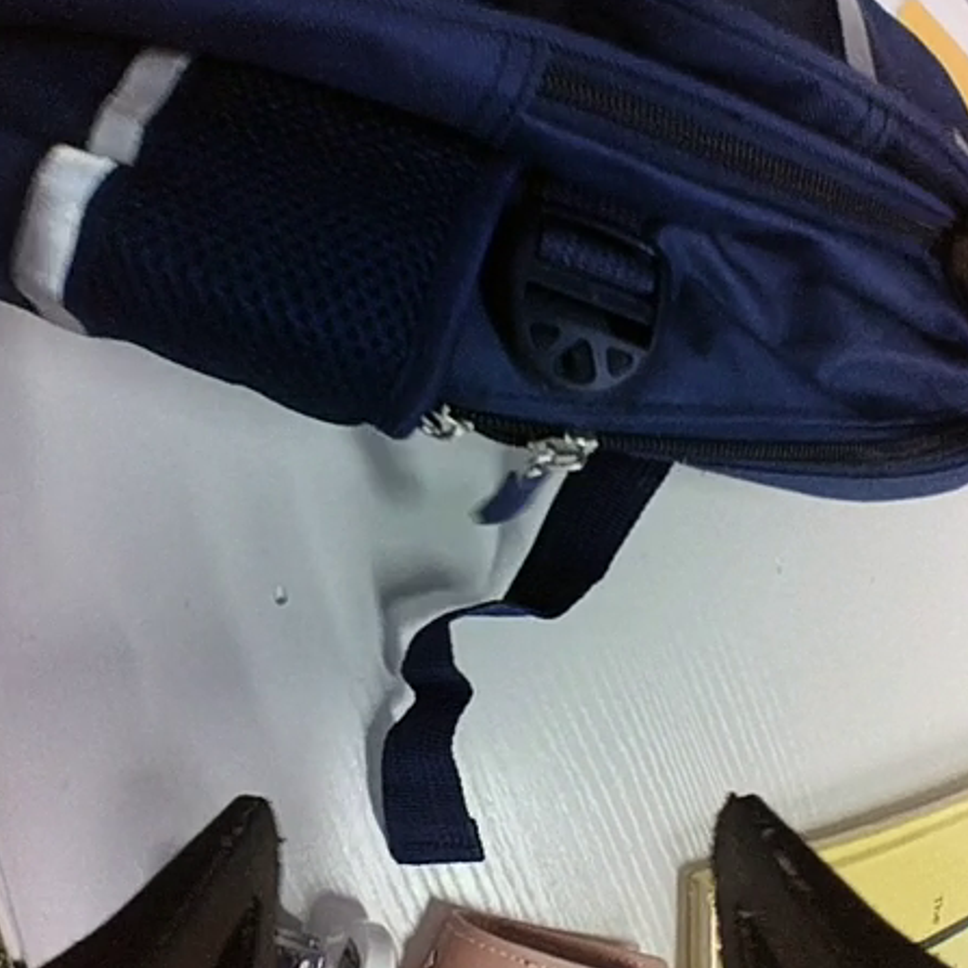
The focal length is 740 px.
To pan the camera from the yellow book at <953, 869> toward the black buckle at <590, 284>, which way should it not turn, right or left?
Answer: right
Should a person facing the camera turn right to look at the yellow book at <953, 869>?
Answer: no
